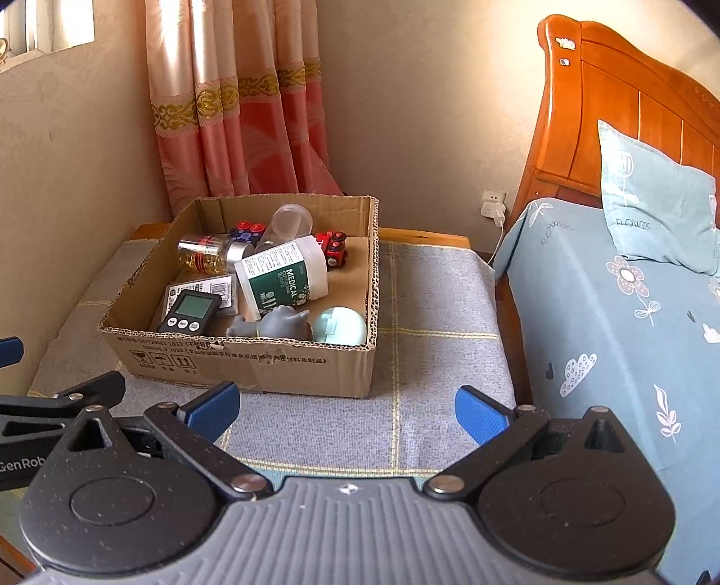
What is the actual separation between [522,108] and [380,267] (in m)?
0.895

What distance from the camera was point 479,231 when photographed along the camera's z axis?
1204mm

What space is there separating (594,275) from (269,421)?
73.7 centimetres

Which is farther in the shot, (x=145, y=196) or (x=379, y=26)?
(x=379, y=26)

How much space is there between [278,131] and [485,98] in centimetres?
68.1

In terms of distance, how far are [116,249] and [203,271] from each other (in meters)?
0.241

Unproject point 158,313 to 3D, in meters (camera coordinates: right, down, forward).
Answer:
(-0.215, 0.005, 0.337)

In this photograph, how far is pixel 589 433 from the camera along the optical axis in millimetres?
67

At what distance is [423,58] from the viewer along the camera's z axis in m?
0.785

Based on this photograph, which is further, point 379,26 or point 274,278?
point 379,26

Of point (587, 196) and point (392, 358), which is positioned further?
point (587, 196)

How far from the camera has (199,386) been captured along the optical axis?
0.963ft

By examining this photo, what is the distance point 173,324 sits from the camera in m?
0.300

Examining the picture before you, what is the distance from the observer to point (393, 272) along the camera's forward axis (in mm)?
419

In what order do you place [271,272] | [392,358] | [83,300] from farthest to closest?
[83,300] → [392,358] → [271,272]

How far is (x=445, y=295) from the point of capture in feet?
1.291

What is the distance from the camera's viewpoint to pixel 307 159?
2.523 ft

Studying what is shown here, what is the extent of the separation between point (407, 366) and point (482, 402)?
0.716 feet

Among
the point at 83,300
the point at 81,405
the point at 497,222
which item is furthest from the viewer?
the point at 497,222

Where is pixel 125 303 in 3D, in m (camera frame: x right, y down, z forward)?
(-0.223, -0.005, 0.282)

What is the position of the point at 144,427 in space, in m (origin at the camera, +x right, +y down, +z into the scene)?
(-0.056, 0.033, 0.076)

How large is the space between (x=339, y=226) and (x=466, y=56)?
0.816 meters

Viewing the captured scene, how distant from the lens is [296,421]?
28.1 cm
